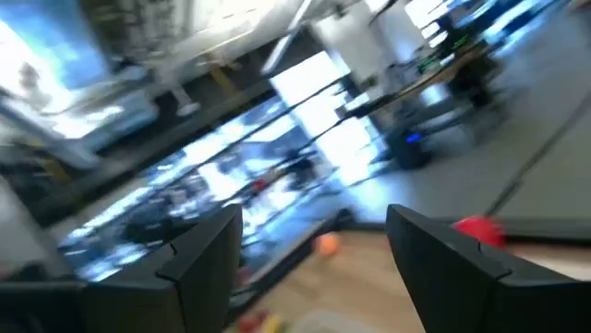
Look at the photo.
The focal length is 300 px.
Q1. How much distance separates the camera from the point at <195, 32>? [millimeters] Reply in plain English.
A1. In this image, the depth of the point at <195, 32> is roughly 3455 mm.

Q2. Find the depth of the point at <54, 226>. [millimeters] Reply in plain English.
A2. In this image, the depth of the point at <54, 226> is roughly 3543 mm.

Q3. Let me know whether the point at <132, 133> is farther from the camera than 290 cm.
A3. yes

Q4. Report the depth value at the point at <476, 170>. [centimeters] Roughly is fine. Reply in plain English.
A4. Looking through the camera, the point at <476, 170> is about 246 cm away.

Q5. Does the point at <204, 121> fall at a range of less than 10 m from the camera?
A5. yes

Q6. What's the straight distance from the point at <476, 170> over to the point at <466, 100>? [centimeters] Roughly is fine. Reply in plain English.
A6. The point at <476, 170> and the point at <466, 100> are 110 cm apart.

